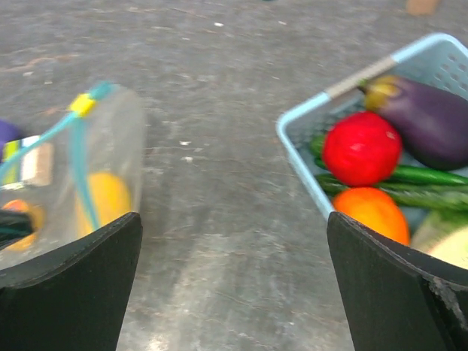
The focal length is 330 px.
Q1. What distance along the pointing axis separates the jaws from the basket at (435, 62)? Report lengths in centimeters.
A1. 24.5 cm.

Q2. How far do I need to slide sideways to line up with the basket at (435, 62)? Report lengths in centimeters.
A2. 21.9 cm right.

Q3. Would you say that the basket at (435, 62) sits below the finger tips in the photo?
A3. No.

